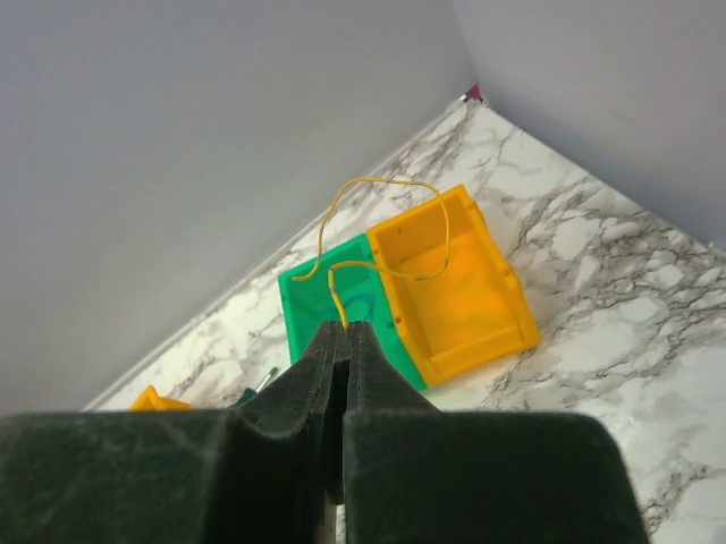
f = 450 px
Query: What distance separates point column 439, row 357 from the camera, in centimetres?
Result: roughly 44.0 cm
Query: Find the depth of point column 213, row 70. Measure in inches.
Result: roughly 18.8 in
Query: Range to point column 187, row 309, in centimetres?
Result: roughly 68.1 cm
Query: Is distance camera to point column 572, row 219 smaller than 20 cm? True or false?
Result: false
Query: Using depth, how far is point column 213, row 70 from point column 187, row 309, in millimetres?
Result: roughly 358 mm
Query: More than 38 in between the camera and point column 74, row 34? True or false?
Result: false
